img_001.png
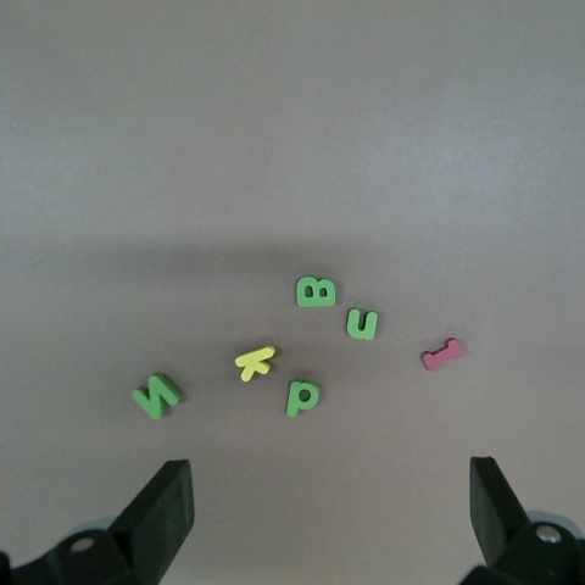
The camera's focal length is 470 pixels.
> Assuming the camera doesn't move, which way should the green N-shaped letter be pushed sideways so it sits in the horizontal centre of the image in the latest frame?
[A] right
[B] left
A
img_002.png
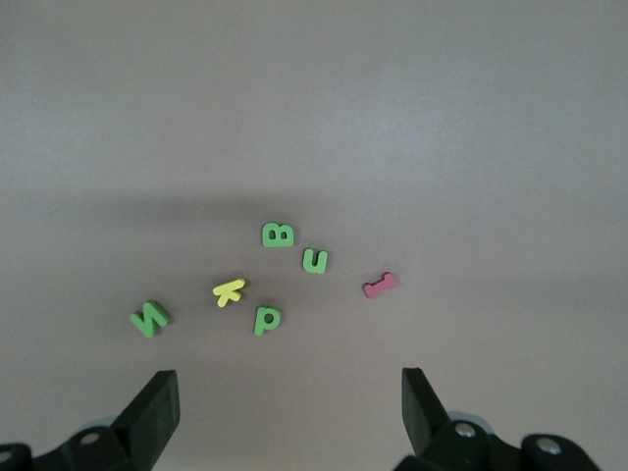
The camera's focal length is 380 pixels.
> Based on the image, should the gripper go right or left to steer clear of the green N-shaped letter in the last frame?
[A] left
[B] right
B
